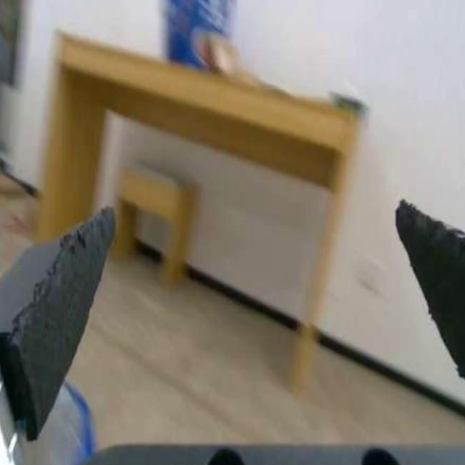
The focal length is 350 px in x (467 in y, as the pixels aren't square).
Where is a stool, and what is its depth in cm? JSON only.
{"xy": [158, 210], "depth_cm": 173.1}
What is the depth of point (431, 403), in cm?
151.2
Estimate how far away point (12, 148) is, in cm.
257.2
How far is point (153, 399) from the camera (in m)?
1.064
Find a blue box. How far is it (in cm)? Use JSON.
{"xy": [197, 18], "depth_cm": 144.9}
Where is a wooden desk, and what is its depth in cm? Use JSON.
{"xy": [207, 105], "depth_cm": 137.0}
